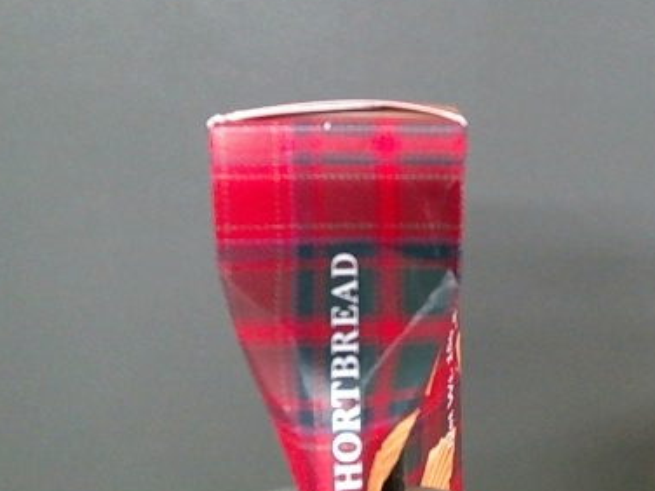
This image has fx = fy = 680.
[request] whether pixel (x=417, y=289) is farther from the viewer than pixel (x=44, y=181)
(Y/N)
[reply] N
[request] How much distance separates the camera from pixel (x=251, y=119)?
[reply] 0.104 m
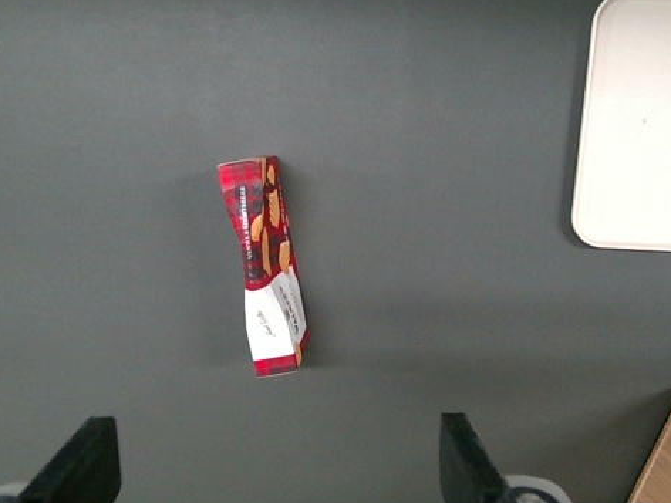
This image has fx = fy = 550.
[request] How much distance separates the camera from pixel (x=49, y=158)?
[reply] 0.601 m
